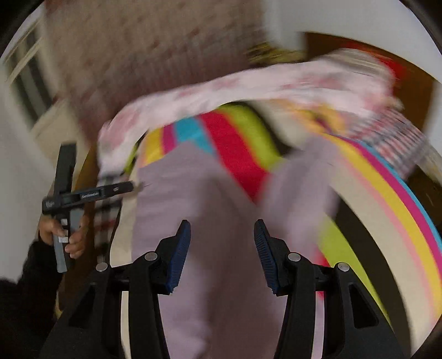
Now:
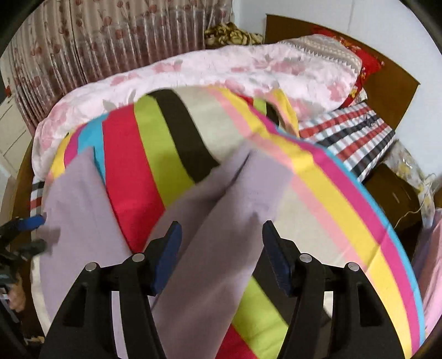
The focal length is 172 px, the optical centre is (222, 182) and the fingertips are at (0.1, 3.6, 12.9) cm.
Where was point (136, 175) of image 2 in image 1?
[243, 158]
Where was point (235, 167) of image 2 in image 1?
[315, 153]
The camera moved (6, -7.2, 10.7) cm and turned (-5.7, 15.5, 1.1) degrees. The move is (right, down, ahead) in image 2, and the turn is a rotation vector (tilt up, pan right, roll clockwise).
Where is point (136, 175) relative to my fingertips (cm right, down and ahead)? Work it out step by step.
Same point in image 1: (243, 158)
Lens distortion: too large to triangulate
Depth by eye ≈ 20.0 cm
Right of the camera ≈ -11.1 cm
Down from the camera ≈ -0.9 cm
From the fingertips = (right, down, depth) - fingertips = (-11.1, -0.9, 20.0) - (0.1, 3.6, 12.9) = (-11.2, -4.5, 7.1) cm
Is that point where the fingertips would close? no
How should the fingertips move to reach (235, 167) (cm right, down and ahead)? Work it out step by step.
Same point in image 1: (315, 153)
Lens distortion: too large to triangulate
Depth by eye ≈ 18.6 cm
Right of the camera = (x - centre x) · depth / focal length = (235 - 222) · 18.6 / 172 = 1.4 cm
Down from the camera = (y - centre y) · depth / focal length = (167 - 182) · 18.6 / 172 = -1.6 cm
From the fingertips = (right, down, depth) - fingertips = (1.4, -1.6, 18.6) - (0.1, 3.6, 12.9) = (1.3, -5.2, 5.7) cm
Is that point where the fingertips would close? no
